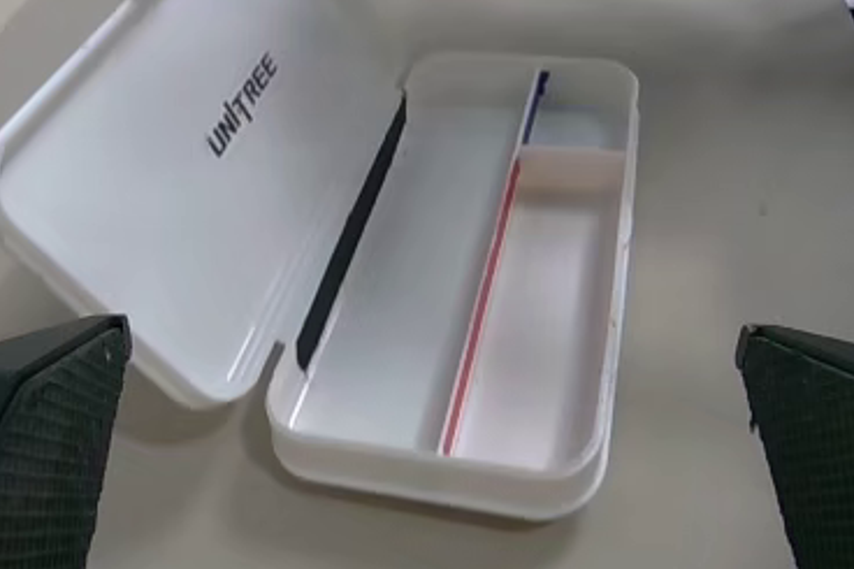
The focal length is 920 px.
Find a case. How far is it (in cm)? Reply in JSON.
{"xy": [240, 175], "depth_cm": 25.4}
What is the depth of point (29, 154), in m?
0.20
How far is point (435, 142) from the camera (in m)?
0.33
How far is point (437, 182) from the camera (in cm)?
31.0
